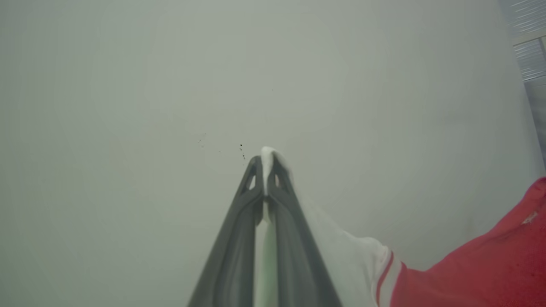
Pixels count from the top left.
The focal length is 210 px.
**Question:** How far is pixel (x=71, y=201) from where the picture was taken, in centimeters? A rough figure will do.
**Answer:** 35 centimeters

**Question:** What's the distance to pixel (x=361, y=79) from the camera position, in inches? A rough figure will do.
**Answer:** 17 inches

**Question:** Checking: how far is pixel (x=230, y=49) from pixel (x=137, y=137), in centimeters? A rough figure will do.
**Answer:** 24 centimeters

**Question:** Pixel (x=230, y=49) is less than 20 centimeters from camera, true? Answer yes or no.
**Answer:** No

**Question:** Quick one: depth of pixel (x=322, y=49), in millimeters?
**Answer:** 420 millimeters

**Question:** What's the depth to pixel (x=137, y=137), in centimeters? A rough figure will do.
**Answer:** 37 centimeters

